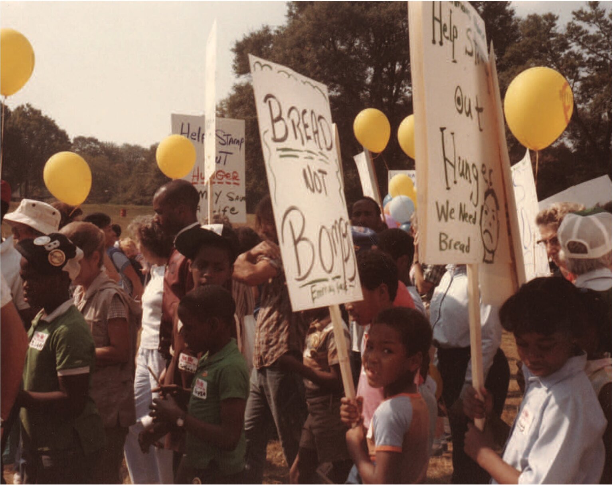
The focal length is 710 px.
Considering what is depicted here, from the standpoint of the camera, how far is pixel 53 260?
3.08 metres

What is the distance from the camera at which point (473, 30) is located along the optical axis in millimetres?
2826

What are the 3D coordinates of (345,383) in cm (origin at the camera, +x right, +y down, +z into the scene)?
(14, 52, 261)

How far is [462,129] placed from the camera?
2648 mm

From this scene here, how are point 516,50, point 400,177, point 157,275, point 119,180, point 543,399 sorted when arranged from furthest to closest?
point 119,180
point 516,50
point 400,177
point 157,275
point 543,399

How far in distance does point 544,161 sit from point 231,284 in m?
24.4

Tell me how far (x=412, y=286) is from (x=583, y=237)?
1887 millimetres

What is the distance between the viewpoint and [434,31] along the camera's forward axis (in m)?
2.52

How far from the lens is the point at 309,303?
2613 mm

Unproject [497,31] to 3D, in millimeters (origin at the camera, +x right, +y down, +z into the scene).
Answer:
(8244, -9124, 30688)

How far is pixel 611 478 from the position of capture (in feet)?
6.93

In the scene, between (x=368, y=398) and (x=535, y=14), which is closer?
(x=368, y=398)

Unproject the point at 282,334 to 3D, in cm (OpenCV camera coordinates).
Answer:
(-13, 52, 399)

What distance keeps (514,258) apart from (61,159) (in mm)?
6306

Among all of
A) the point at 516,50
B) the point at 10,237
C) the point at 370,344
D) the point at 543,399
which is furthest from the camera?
the point at 516,50

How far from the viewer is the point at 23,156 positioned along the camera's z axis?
166 ft

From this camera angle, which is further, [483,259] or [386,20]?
[386,20]

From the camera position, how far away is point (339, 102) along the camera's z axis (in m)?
31.5

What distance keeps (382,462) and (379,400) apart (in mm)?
444

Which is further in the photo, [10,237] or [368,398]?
[10,237]

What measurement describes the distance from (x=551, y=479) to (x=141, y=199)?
2413 inches

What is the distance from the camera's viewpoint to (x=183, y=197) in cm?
401

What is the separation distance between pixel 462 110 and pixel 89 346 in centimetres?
184
